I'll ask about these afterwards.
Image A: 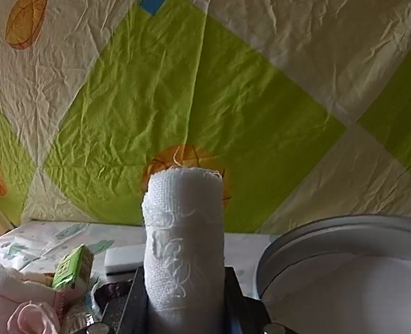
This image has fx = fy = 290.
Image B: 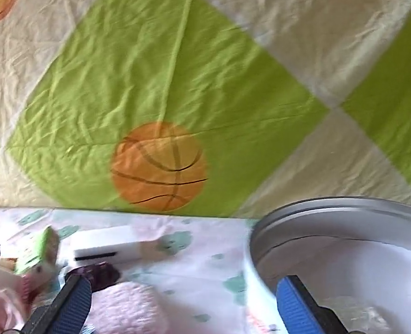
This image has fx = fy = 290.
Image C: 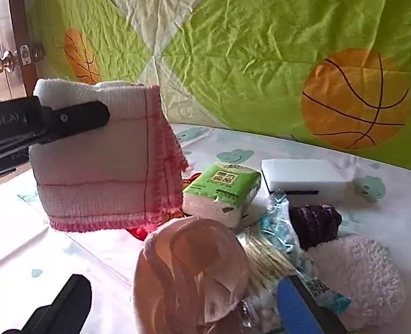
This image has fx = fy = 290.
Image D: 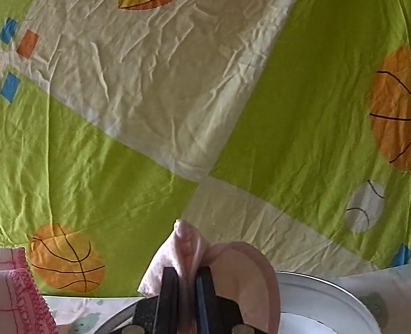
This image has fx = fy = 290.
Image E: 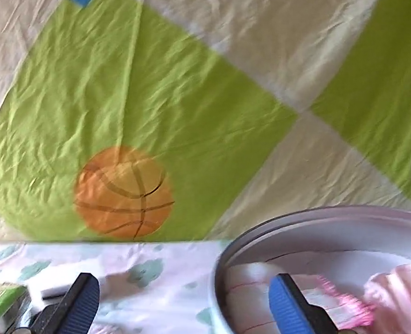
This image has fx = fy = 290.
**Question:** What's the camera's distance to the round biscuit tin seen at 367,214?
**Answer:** 12.0 in.

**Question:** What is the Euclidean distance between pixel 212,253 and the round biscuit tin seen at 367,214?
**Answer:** 8.2 in.

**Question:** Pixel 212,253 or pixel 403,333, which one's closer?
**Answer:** Pixel 403,333.

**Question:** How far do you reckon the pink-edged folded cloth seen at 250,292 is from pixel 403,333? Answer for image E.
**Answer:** 5.5 in.

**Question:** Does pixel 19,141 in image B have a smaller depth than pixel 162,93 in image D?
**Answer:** No.

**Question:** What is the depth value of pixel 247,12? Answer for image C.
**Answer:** 13.6 in.

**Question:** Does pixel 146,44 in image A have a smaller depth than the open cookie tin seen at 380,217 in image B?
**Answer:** No.

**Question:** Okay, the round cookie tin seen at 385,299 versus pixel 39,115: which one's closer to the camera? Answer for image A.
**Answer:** The round cookie tin seen at 385,299.

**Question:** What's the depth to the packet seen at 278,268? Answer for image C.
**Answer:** 6.7 in.

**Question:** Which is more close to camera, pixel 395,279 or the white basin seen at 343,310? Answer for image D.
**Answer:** The white basin seen at 343,310.

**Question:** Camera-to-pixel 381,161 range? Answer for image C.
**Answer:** 14.1 in.

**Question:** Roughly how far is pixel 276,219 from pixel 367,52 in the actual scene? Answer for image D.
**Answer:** 10.2 in.

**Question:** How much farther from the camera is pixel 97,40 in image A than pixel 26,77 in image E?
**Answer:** 2.7 in.

